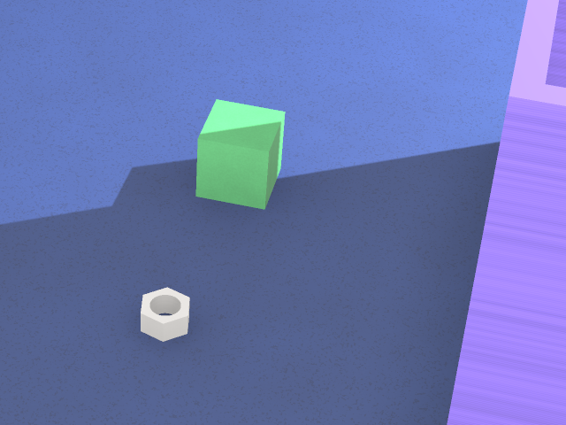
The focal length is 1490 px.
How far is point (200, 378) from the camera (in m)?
0.589
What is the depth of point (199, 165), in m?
0.669
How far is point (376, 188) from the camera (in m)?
0.693
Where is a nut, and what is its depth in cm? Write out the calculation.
Location: (164, 305)
Edges: (140, 313), (188, 315)
Apparent size = √((188 - 140)² + (315 - 313)²) = 48 px
True size ≈ 1.9 cm
Distance = focal length · true size / apparent size = 1490 · 1.9 / 48 = 59.0 cm
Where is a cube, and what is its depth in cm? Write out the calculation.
Location: (240, 154)
Edges: (230, 202), (248, 105)
Apparent size = √((248 - 230)² + (202 - 105)²) = 99 px
True size ≈ 4.5 cm
Distance = focal length · true size / apparent size = 1490 · 4.5 / 99 = 67.7 cm
